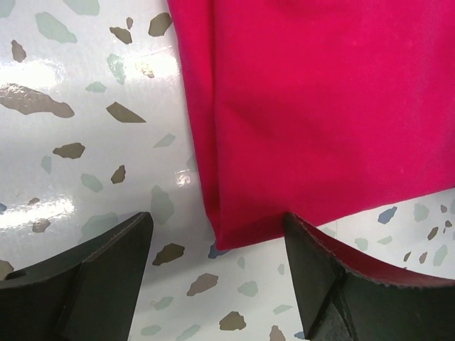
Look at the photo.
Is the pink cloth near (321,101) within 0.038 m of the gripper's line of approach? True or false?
false

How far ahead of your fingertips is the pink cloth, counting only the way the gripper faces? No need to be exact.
about 0.05 m

